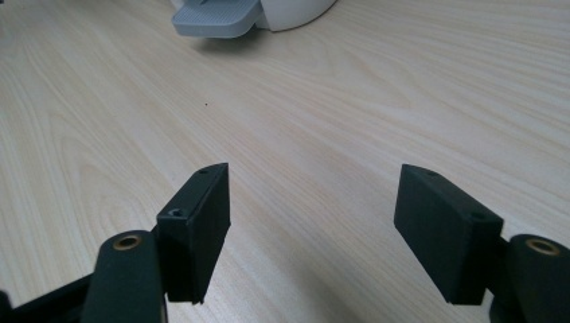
Where along the depth axis is the surface at column 545, row 150, counting from the camera in m? -> 0.142 m.
From the camera, how far is the pedal in m? -> 0.212 m.
